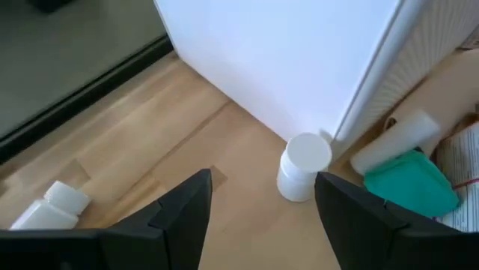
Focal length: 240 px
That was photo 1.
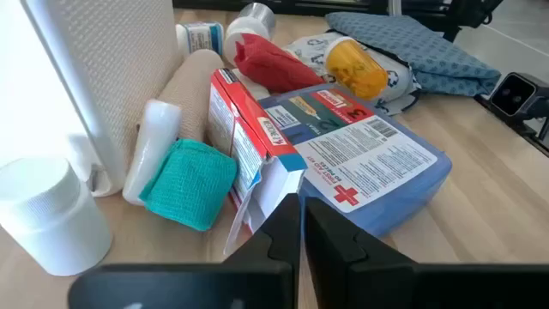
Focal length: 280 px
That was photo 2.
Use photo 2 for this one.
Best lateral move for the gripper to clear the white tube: right.
